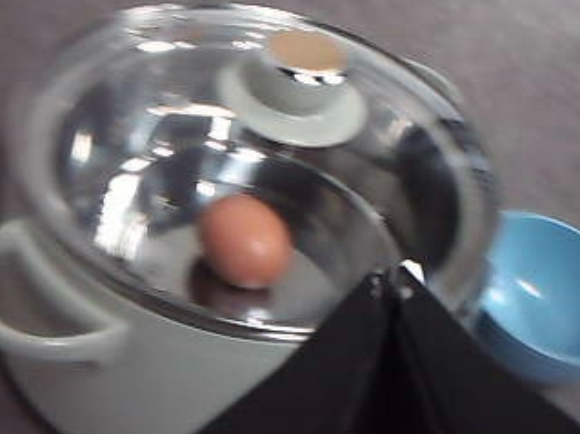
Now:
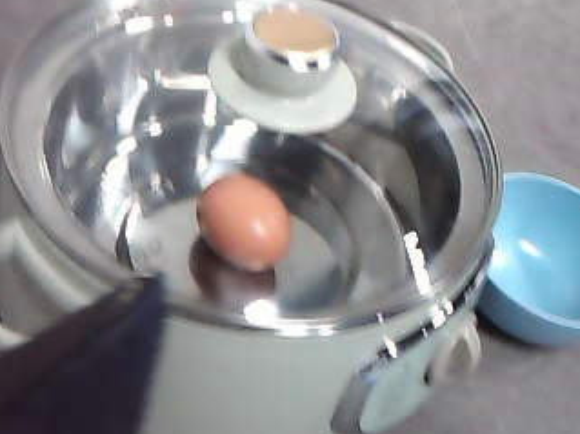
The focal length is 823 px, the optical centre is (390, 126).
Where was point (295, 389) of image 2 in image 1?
hidden
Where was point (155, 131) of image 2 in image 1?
[161, 154]
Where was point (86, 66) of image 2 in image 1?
[100, 81]
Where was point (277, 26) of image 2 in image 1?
[289, 43]
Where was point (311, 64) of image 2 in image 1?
[320, 79]
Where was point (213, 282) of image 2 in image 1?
[210, 300]
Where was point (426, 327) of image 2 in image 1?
hidden
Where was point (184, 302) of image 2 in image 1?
[177, 300]
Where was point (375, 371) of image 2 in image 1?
hidden
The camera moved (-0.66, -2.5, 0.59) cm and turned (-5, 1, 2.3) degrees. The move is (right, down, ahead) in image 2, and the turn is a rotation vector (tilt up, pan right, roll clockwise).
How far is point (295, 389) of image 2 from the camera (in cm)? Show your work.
In image 1: hidden, so can't triangulate
Estimated depth ≈ 34.2 cm
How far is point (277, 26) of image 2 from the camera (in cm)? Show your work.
In image 1: (289, 43)
Lens distortion: small
With the camera's turn undone = (289, 43) rotated by (5, -1, -2.3) degrees = (268, -26)
Shift in y = -26 − 26 = -52 px
Pixels from centre = -26 − 126 = -152 px
Depth = (focal length × move down − pixels from centre × move ahead) / shift = (823 × (-2.5) − (-152) × 0.59) / (-52) = (-2057.5 − (-89.68)) / (-52) = -1967.82 / (-52) = 37.8 cm
